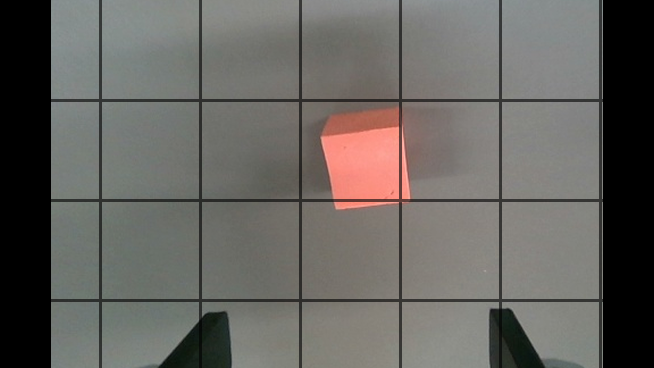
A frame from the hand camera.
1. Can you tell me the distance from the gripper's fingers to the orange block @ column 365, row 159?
Approximately 0.177 m.
